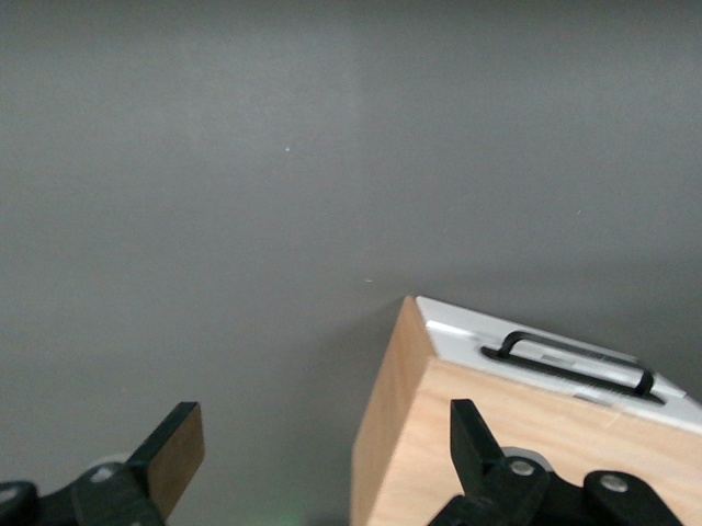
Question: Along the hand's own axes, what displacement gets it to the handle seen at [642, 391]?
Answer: 31.8 centimetres right, 9.6 centimetres down, 28.0 centimetres forward

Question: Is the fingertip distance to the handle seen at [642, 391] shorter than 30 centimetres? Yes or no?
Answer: No

